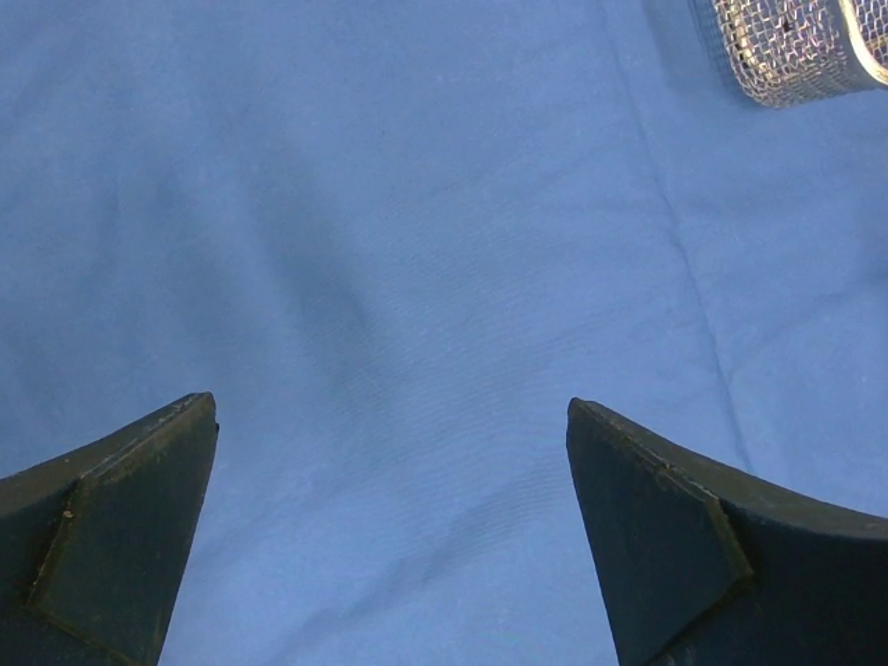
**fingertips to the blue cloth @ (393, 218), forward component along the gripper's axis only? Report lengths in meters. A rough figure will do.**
About 0.13 m along the axis.

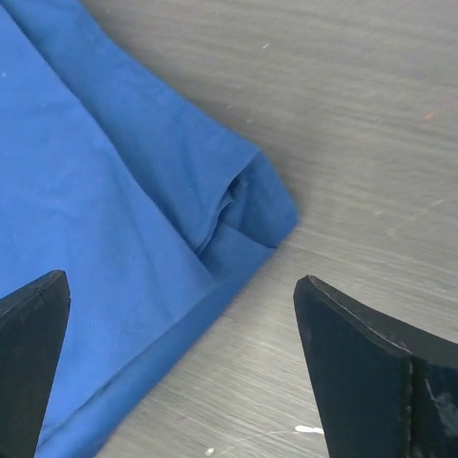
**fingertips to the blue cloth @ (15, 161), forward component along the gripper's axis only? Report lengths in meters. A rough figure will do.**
About 0.16 m along the axis.

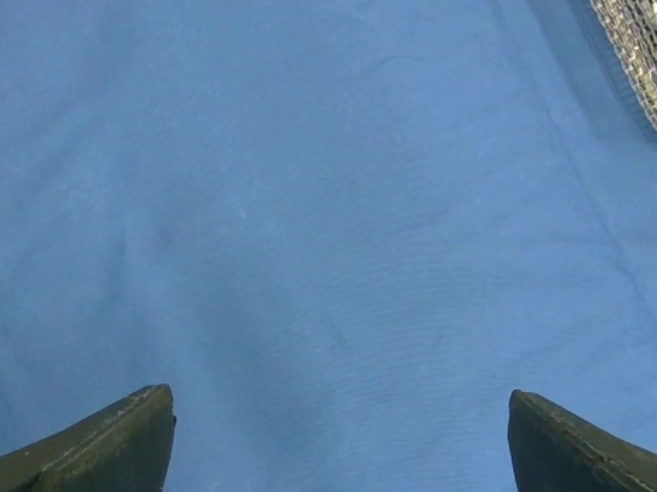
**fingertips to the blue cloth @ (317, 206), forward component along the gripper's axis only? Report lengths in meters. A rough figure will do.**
About 0.16 m along the axis.

